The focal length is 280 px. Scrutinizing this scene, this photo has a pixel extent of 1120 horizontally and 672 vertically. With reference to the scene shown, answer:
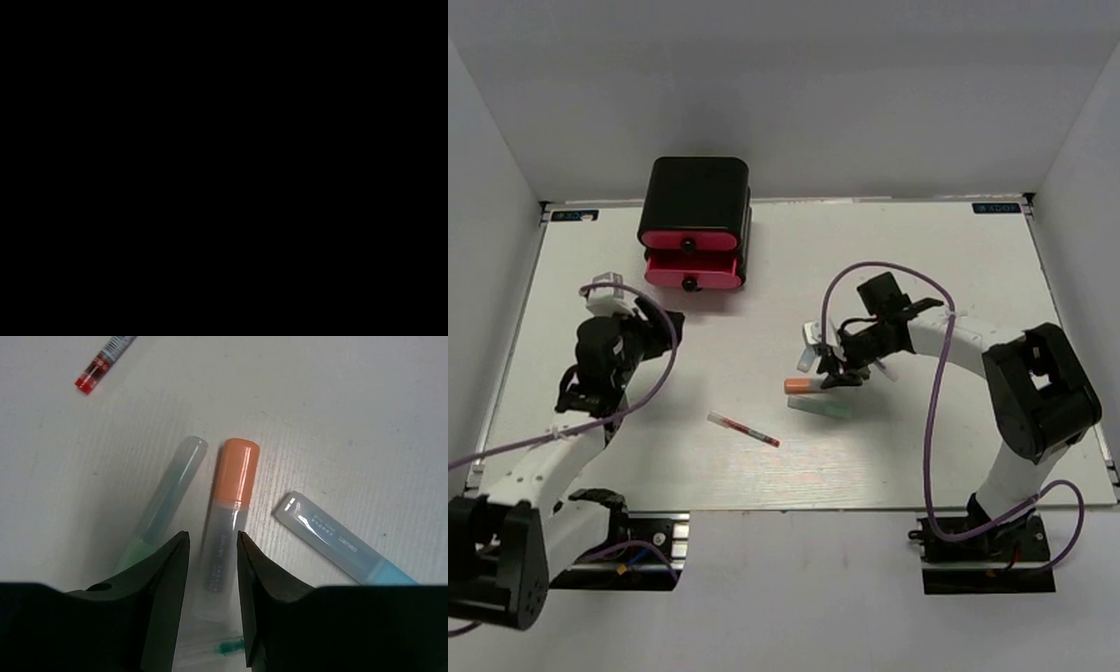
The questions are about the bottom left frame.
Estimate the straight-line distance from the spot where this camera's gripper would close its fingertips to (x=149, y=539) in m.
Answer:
0.049

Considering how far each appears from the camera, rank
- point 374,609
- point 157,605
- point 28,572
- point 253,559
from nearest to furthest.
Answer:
point 374,609 → point 157,605 → point 253,559 → point 28,572

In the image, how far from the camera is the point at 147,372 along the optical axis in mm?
188

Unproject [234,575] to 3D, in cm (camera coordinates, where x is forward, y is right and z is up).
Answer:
(18.7, 0.7, -4.6)

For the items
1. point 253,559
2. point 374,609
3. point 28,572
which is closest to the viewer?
point 374,609

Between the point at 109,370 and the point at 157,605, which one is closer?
the point at 157,605

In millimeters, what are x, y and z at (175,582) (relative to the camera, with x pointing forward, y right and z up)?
(108, -19, -29)

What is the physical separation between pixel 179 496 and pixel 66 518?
0.077 metres

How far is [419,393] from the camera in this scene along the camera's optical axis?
0.201 m

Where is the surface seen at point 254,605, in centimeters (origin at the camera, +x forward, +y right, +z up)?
(7.3, 0.8, -2.6)

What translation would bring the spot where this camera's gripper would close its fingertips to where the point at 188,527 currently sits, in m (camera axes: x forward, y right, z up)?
(0.037, -0.018, 0.003)

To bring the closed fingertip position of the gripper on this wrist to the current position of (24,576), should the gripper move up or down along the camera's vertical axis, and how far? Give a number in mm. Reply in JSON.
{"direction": "down", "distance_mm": 28}

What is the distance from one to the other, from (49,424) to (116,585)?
157mm

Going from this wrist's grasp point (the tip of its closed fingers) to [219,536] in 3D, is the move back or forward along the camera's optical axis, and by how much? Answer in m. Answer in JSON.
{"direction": "forward", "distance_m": 0.031}

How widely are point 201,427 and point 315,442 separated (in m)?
0.081

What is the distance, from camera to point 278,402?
193 millimetres

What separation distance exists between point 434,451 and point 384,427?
0.042 meters

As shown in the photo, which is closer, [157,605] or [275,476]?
[157,605]

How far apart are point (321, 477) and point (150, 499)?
11.9 cm

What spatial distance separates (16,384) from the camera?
0.181 meters

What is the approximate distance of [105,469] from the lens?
7.22 inches

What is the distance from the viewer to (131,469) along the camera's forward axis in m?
0.185

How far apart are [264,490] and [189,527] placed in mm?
58

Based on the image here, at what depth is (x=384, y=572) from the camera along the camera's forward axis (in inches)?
7.03

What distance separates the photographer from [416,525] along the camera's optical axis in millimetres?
197

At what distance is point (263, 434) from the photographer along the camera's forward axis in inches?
7.54

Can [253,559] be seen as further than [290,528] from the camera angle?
No
